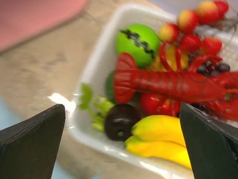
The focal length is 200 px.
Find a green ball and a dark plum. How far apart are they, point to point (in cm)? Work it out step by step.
Green ball: at (137, 45), depth ≈ 32.7 cm
Dark plum: at (119, 120), depth ≈ 29.8 cm
Offset across the image ≈ 12.2 cm
Depth offset = 32.7 - 29.8 = 2.9 cm
Straight-line distance = √(offset across the image² + depth offset²) = √(12.2² + 2.9²) = 12.5 cm
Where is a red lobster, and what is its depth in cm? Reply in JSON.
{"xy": [170, 82], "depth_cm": 30.1}
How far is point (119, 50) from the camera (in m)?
0.347
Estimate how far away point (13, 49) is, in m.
0.433
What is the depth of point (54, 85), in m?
0.414
